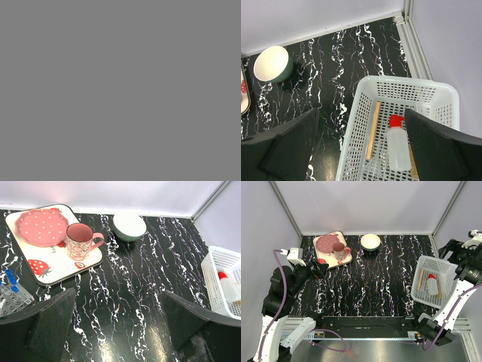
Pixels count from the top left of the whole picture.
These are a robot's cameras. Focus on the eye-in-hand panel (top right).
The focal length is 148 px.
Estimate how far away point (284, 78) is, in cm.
59.1
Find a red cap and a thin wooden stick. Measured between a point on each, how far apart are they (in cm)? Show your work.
Red cap: pixel (394, 121), depth ≈ 42.7 cm
Thin wooden stick: pixel (373, 130), depth ≈ 45.6 cm
Offset across the image ≈ 6.8 cm
Depth offset = 45.6 - 42.7 = 2.9 cm
Distance = sqrt(offset across the image^2 + depth offset^2) = sqrt(6.8^2 + 2.9^2) = 7.4 cm
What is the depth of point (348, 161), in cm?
38.4
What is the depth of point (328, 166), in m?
0.47
